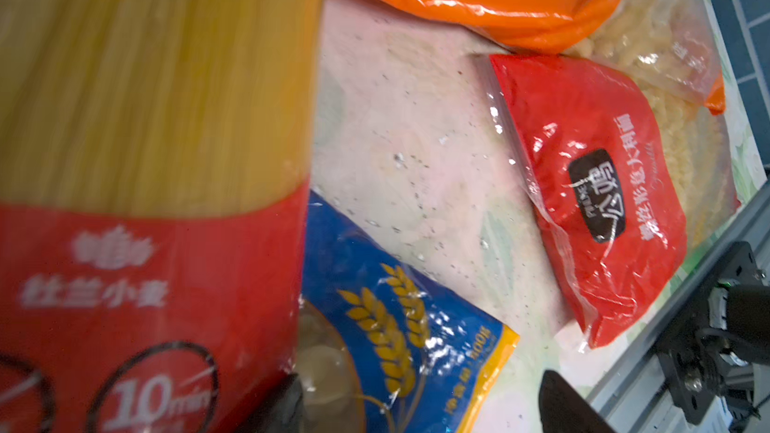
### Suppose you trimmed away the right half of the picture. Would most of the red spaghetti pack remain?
No

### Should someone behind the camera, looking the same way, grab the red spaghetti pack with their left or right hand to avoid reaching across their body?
Right

